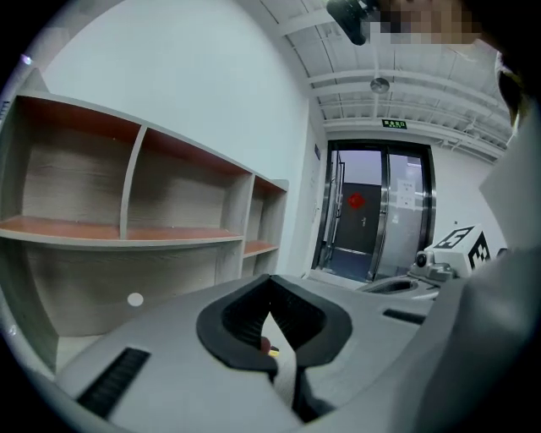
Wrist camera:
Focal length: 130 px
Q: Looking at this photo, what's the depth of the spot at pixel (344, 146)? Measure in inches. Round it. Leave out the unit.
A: 76
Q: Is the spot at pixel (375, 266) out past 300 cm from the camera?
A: No.
